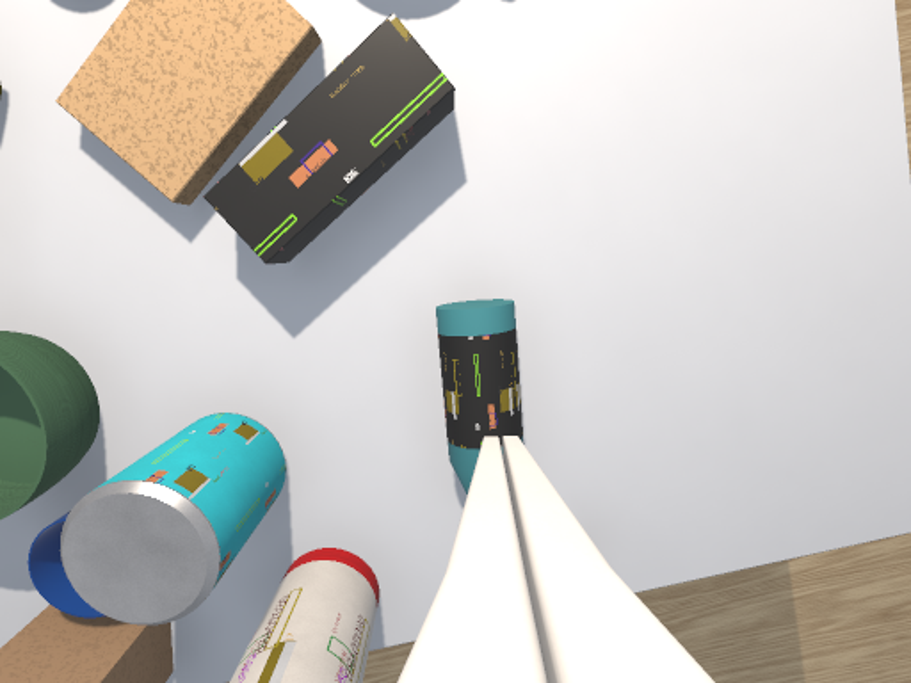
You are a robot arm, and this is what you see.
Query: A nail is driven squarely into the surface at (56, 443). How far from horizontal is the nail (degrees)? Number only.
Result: 0
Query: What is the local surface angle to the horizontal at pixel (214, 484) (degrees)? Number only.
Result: 90
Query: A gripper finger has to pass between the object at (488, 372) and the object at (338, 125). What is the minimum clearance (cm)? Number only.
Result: 7.9
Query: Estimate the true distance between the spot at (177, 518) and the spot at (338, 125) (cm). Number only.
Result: 20.7
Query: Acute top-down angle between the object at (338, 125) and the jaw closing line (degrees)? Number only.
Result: 40
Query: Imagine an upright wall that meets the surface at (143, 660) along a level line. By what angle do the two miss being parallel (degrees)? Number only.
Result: 0
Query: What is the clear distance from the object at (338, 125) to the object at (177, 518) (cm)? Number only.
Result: 10.3
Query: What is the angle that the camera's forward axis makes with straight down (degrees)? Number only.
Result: 10
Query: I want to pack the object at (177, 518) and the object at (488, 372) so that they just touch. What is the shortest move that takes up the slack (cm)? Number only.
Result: 10.8
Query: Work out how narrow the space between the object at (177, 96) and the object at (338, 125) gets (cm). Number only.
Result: 1.9
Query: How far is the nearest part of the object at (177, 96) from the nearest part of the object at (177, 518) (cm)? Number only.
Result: 13.1
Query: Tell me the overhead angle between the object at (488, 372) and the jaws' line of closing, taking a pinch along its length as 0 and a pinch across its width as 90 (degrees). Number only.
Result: 87
